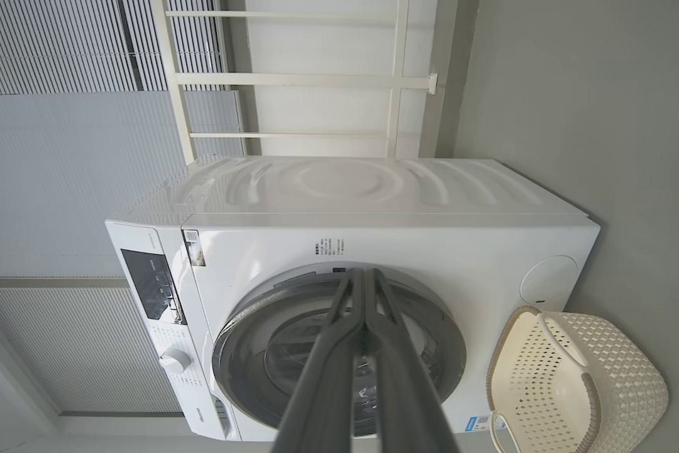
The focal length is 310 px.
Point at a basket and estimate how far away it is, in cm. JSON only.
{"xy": [619, 378], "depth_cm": 37.6}
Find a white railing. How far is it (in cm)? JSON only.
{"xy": [305, 80], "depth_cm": 100.8}
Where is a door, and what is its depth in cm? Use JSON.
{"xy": [254, 334], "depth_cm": 51.3}
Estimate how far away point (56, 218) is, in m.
1.37
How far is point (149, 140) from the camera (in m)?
1.23
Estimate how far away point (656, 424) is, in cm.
39.9
